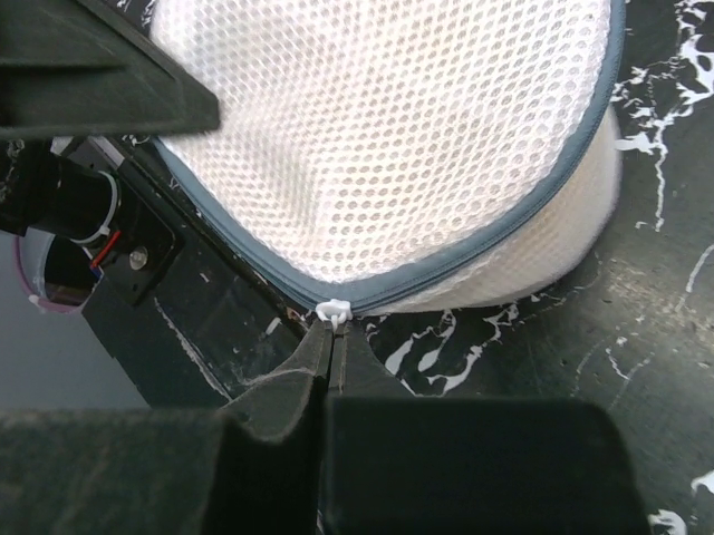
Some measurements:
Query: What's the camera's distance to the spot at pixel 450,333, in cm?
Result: The spot at pixel 450,333 sits about 26.5 centimeters away.
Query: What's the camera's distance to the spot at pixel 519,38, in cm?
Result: The spot at pixel 519,38 sits about 13.4 centimeters away.
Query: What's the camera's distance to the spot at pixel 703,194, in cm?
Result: The spot at pixel 703,194 sits about 22.5 centimeters away.
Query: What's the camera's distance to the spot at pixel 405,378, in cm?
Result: The spot at pixel 405,378 sits about 27.2 centimeters away.
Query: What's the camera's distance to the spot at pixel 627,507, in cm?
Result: The spot at pixel 627,507 sits about 2.9 centimeters away.
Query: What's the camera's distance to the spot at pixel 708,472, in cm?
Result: The spot at pixel 708,472 sits about 20.1 centimeters away.
